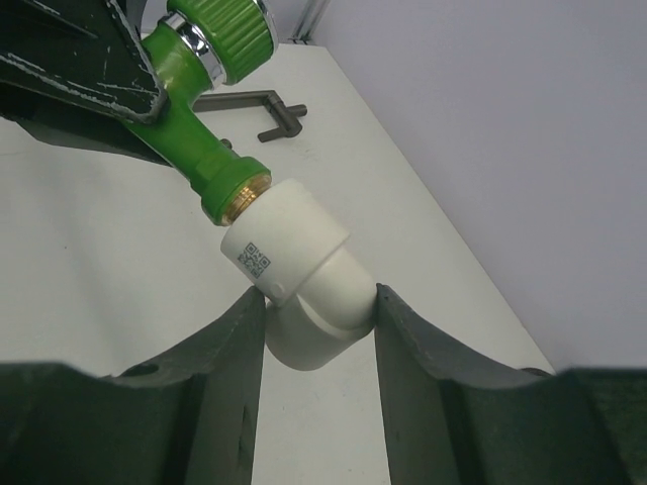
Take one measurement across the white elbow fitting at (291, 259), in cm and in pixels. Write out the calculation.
Physical span ≈ 6.0 cm
Edges: (259, 197), (341, 352)
Span in pixels = √((341 - 259)² + (352 - 197)²) = 175 px
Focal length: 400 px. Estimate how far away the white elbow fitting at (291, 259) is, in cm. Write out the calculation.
Distance = focal length × physical span / span in pixels = 400 × 6.0 / 175 = 13.7 cm
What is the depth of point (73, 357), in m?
0.354
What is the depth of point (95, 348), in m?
0.366
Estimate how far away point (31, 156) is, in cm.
42.7
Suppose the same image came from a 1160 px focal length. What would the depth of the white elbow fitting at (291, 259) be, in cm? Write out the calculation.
Distance = focal length × physical span / span in pixels = 1160 × 6.0 / 175 = 39.8 cm
